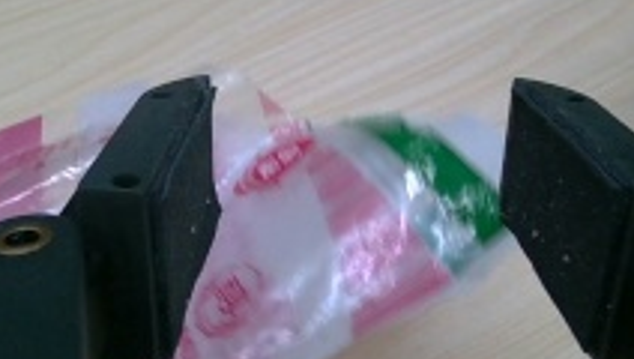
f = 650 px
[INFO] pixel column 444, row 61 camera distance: 11.4 in.
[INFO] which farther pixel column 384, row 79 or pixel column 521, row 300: Pixel column 384, row 79.
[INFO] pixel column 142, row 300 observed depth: 3.1 in.
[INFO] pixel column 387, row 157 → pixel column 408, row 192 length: 0.6 in.
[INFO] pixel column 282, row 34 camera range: 11.9 in.
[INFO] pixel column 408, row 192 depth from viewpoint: 7.2 in.
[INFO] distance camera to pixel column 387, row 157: 7.5 in.
